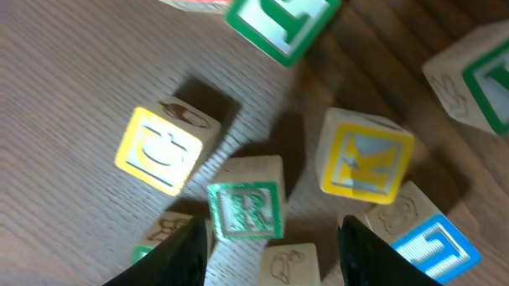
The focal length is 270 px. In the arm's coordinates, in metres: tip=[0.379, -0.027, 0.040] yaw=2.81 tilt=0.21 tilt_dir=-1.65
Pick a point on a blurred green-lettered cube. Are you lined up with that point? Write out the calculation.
Blurred green-lettered cube: at (246, 210)
Spot straight below the gripper: (270, 203)
Offset right in the picture ≈ -0.010 m
Offset up in the picture ≈ -0.004 m
Picture right, in the arm's axes = (cos(yaw), sin(yaw)) = (cos(2.81), sin(2.81)) = (-0.946, 0.326)
Picture up, in the arm's axes = (-sin(yaw), cos(yaw)) = (-0.326, -0.946)
Move = offset right × picture right + offset up × picture up = -0.010 × (-0.946, 0.326) + (-0.004) × (-0.326, -0.946) = (0.011, 0.001) m
Goal = tip + move = (0.379, -0.027) + (0.011, 0.001) = (0.390, -0.026) m
Length of the move = √(0.011² + 0.001²) = 0.011 m
Lined up (within 0.02 m)? 0.011 < 0.02, so yes
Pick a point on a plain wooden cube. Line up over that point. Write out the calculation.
Plain wooden cube: at (288, 265)
Spot straight below the gripper: (270, 203)
Offset right in the picture ≈ 0.009 m
Offset up in the picture ≈ -0.042 m
Picture right, in the arm's axes = (cos(yaw), sin(yaw)) = (cos(2.81), sin(2.81)) = (-0.946, 0.326)
Picture up, in the arm's axes = (-sin(yaw), cos(yaw)) = (-0.326, -0.946)
Move = offset right × picture right + offset up × picture up = 0.009 × (-0.946, 0.326) + (-0.042) × (-0.326, -0.946) = (0.005, 0.043) m
Goal = tip + move = (0.379, -0.027) + (0.005, 0.043) = (0.384, 0.016) m
Length of the move = √(0.005² + 0.043²) = 0.043 m
Already lined up (within 0.02 m)? 0.043 ≥ 0.02, so no
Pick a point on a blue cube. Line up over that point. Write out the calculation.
Blue cube: at (436, 248)
Spot straight below the gripper: (270, 203)
Offset right in the picture ≈ 0.069 m
Offset up in the picture ≈ -0.017 m
Picture right, in the arm's axes = (cos(yaw), sin(yaw)) = (cos(2.81), sin(2.81)) = (-0.946, 0.326)
Picture up, in the arm's axes = (-sin(yaw), cos(yaw)) = (-0.326, -0.946)
Move = offset right × picture right + offset up × picture up = 0.069 × (-0.946, 0.326) + (-0.017) × (-0.326, -0.946) = (-0.060, 0.039) m
Goal = tip + move = (0.379, -0.027) + (-0.060, 0.039) = (0.319, 0.012) m
Length of the move = √((-0.060)² + 0.039²) = 0.072 m
Already lined up (within 0.02 m)? 0.072 ≥ 0.02, so no
